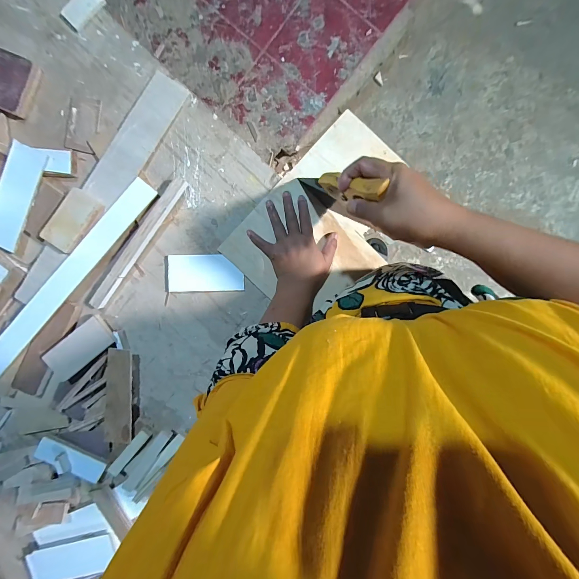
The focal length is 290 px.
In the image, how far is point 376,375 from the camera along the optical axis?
19.9 centimetres

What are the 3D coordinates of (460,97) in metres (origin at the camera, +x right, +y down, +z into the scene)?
(0.664, -0.744, 1.127)

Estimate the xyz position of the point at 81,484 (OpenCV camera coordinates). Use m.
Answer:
(-0.376, 0.353, 0.533)

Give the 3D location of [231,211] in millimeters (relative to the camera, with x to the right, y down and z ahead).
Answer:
(-103, -138, 519)

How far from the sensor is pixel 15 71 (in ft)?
1.602

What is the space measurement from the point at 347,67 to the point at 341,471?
123.7 centimetres

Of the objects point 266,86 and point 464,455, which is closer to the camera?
point 464,455

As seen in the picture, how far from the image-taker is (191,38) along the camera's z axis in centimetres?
104.1

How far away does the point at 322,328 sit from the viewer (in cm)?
24.9

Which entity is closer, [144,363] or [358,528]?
[358,528]

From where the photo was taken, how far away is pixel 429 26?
3.505ft

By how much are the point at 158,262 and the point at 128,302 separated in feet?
0.301

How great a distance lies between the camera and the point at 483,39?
108.2cm

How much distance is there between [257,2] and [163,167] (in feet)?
3.063

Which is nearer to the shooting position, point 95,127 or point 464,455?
point 464,455

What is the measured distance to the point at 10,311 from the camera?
0.526 m

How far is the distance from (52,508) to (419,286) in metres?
0.733

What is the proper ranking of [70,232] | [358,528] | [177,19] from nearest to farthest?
[358,528] → [70,232] → [177,19]

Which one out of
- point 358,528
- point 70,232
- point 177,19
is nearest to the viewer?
point 358,528

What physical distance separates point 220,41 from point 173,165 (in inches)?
32.89

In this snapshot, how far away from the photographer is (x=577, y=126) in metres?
1.109

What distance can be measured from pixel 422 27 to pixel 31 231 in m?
1.384

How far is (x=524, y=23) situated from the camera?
106.3 cm
